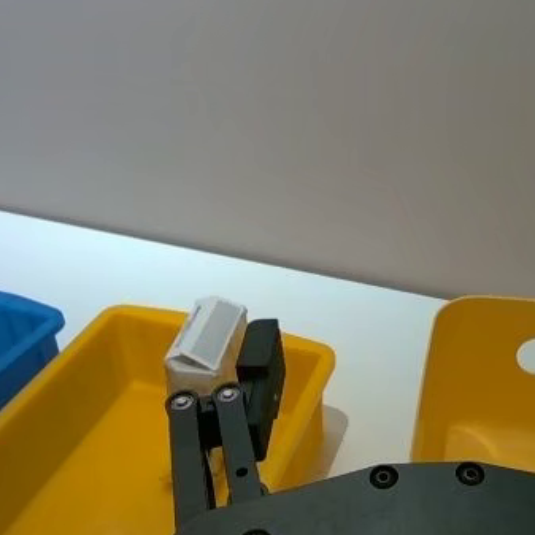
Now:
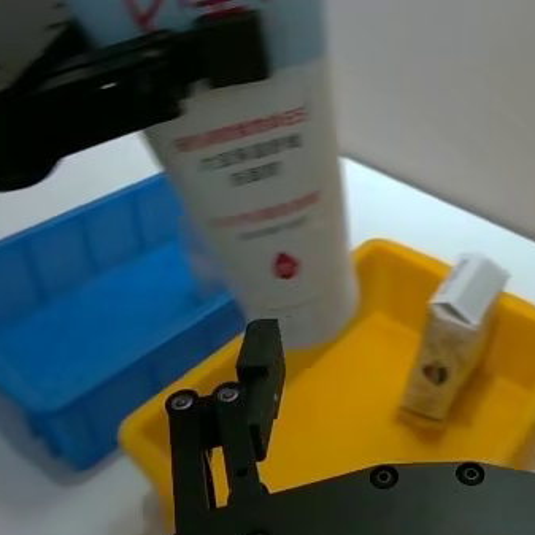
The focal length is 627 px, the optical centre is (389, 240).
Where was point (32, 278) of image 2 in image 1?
out of view
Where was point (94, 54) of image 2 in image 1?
out of view
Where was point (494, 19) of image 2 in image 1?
[193, 63]
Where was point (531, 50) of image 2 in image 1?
[236, 87]
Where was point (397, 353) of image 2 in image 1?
[161, 417]
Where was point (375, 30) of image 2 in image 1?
[76, 91]
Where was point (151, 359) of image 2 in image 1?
out of view
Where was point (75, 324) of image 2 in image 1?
out of view
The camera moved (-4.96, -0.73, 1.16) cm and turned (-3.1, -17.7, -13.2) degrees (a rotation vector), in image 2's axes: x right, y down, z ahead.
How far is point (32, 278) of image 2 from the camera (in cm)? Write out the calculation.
In image 1: out of view, so can't triangulate
Depth: about 47.7 cm
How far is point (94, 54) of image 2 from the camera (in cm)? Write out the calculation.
In image 1: out of view, so can't triangulate
Depth: about 14.7 cm
